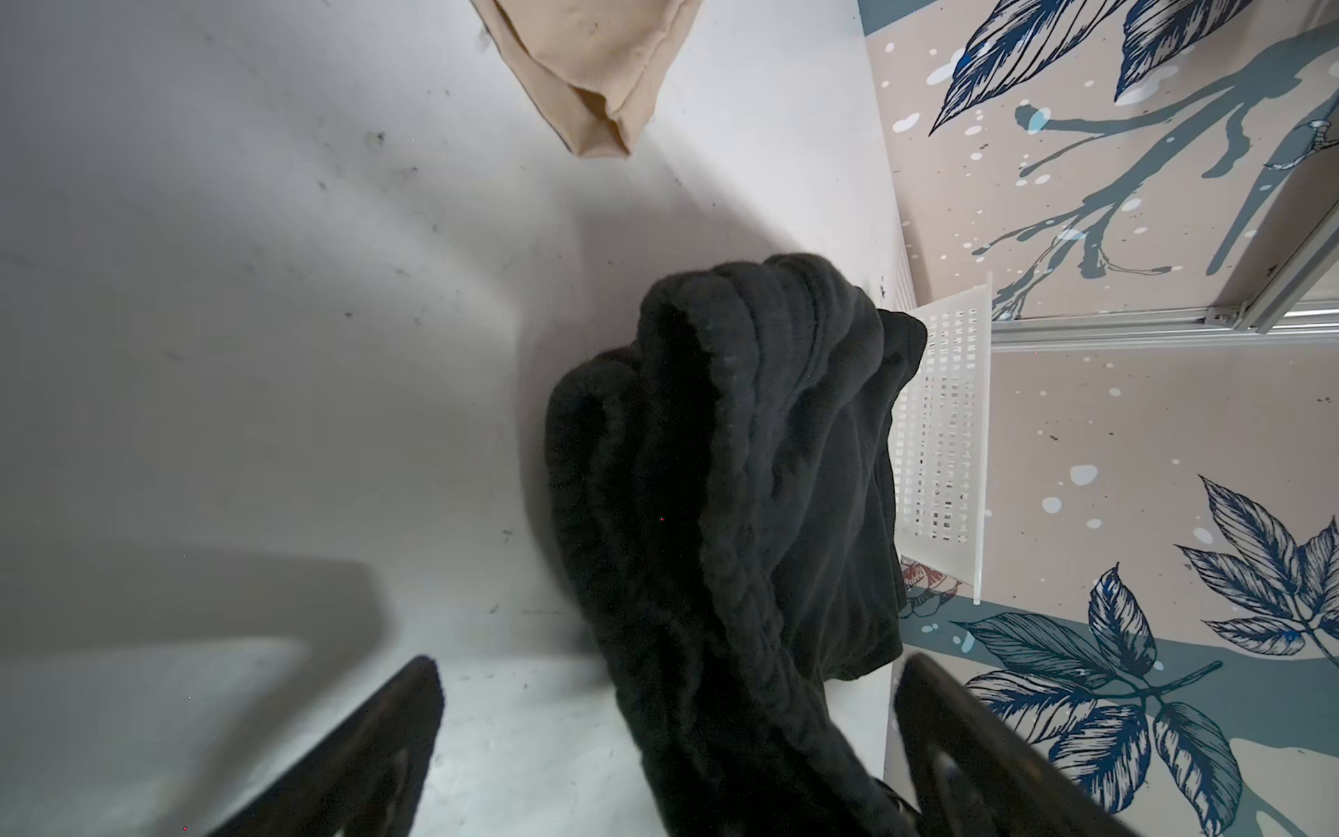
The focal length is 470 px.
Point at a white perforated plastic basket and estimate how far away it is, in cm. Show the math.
Location: (941, 411)
Edges: (933, 567), (943, 299)
Size in the image = sqrt((943 - 933)^2 + (567 - 299)^2) = 268 px
True size ≈ 29.3 cm
Depth = focal length * true size / size in the image = 470 * 29.3 / 268 = 51.4 cm
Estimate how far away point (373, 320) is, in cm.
9.9
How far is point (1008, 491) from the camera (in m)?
0.754
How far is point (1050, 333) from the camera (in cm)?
78.6
